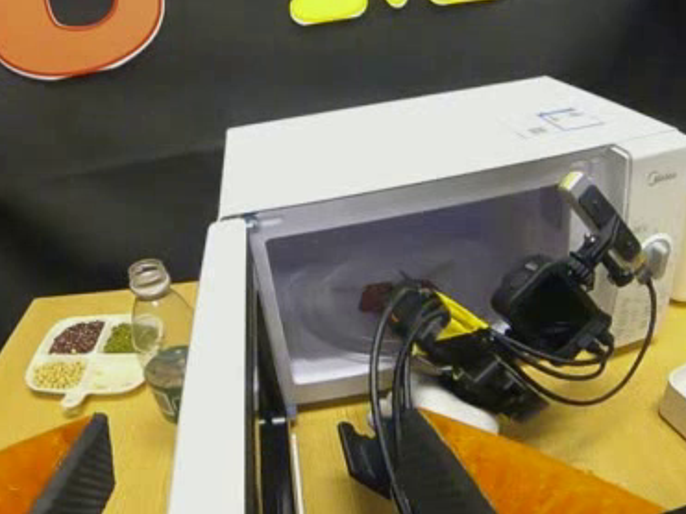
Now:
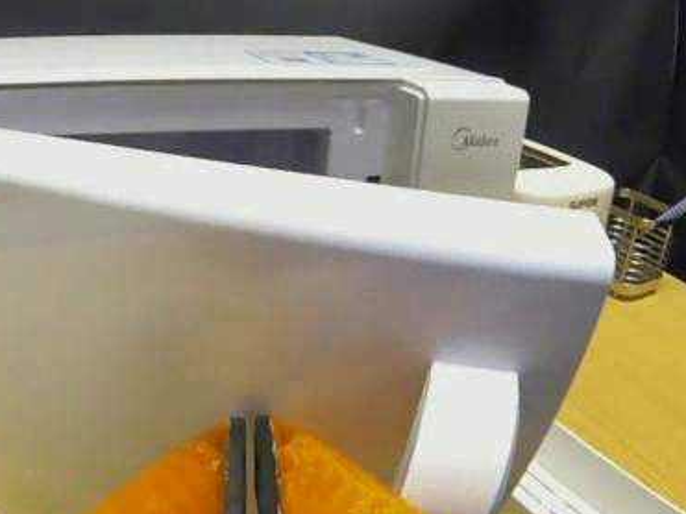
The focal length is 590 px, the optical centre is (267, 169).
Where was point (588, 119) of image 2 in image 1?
out of view
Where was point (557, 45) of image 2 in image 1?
out of view
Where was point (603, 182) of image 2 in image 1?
out of view
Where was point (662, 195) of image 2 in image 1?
out of view
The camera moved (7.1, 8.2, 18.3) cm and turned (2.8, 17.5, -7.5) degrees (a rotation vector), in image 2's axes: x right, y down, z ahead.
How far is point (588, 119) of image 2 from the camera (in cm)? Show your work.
Same point in image 1: out of view, so can't triangulate
Depth ~ 86.8 cm
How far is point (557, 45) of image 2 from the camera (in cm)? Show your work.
Same point in image 1: out of view, so can't triangulate
Depth ~ 82.1 cm
